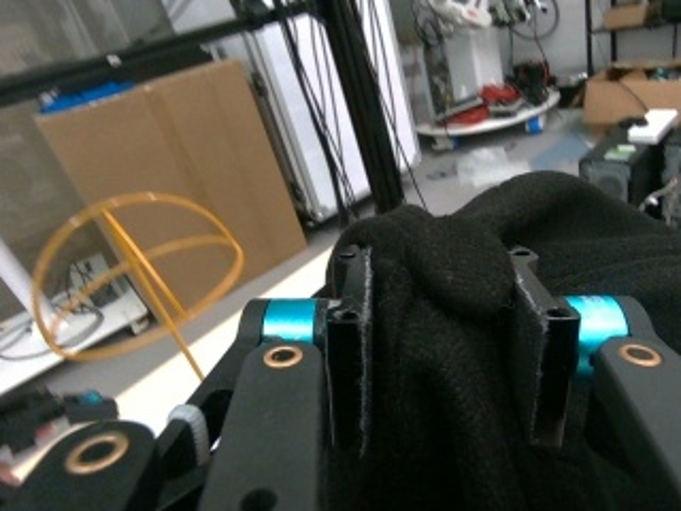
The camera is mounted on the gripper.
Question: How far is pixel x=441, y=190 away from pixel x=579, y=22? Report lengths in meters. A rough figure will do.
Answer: They're about 1.59 m apart.

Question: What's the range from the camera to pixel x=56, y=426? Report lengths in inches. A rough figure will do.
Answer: It's about 16 in away.

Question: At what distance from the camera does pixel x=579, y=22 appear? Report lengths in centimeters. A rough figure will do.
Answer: 284 cm or so.

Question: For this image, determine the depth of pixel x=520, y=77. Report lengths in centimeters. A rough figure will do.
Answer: 299 cm.

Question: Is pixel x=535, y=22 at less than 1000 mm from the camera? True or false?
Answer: false

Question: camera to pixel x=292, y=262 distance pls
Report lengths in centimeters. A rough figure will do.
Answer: Somewhere near 216 cm.

